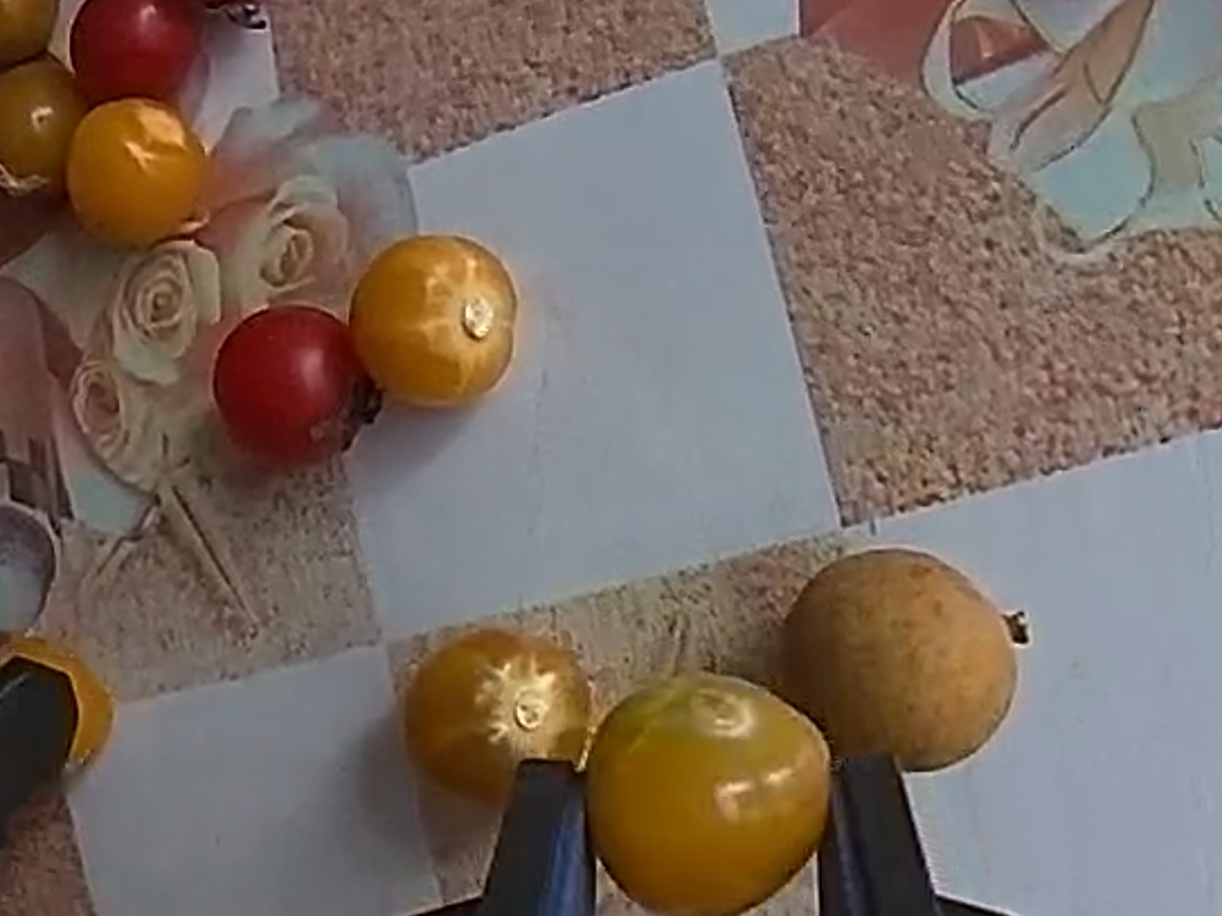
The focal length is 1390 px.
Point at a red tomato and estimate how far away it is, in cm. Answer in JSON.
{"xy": [138, 34], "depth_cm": 18.7}
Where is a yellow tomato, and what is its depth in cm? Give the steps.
Pixel: (712, 775)
Edges: (586, 796), (829, 796)
Apparent size = 829 − 586 = 243 px
Actual size ≈ 2.0 cm
Distance = focal length × actual size ÷ apparent size = 1390 × 2.0 ÷ 243 = 11.4 cm
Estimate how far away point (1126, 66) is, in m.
0.163
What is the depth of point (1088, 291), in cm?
16.4
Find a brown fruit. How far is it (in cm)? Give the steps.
Pixel: (901, 653)
Edges: (806, 587), (988, 737)
Apparent size = √((988 − 806)² + (737 − 587)²) = 236 px
Actual size ≈ 2.6 cm
Distance = focal length × actual size ÷ apparent size = 1390 × 2.6 ÷ 236 = 15.3 cm
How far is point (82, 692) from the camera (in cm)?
19.5
